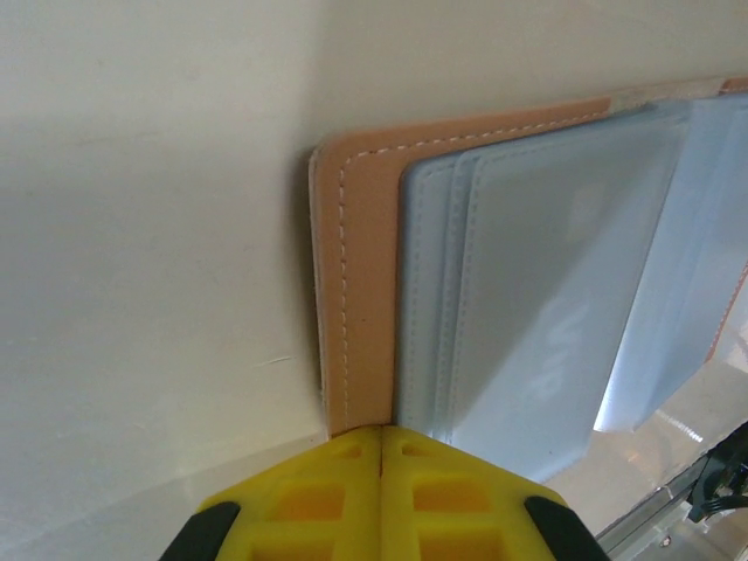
Fingertips to the card holder @ (360,292): how far, in centimeters?
4.0
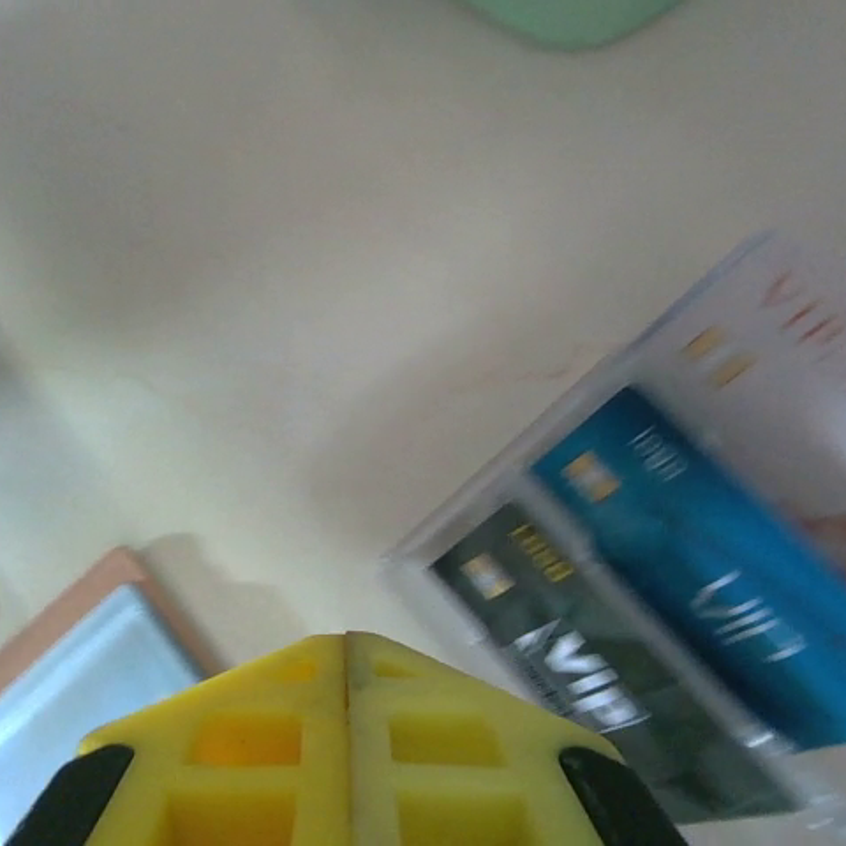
Fingertips to the credit cards @ (728,566): how far, in centimeters?
9.5
